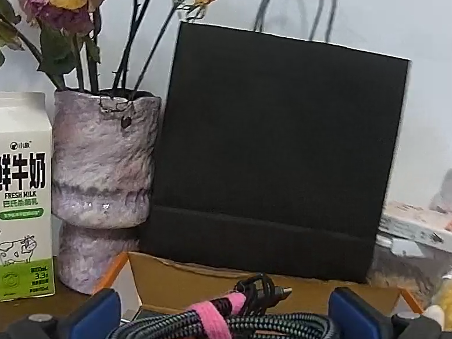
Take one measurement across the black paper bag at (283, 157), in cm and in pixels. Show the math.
Physical size: about 25.2 cm
Endpoints: (158, 133), (389, 178)
Apparent size = sqrt((389 - 158)^2 + (178 - 133)^2) = 235 px
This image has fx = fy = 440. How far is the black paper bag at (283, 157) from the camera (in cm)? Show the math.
Depth = focal length * physical size / apparent size = 440 * 25.2 / 235 = 47.2 cm
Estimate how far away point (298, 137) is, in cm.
44.8
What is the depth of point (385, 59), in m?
0.42
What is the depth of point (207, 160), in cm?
45.9
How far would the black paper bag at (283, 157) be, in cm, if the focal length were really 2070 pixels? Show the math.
Depth = focal length * physical size / apparent size = 2070 * 25.2 / 235 = 222.0 cm
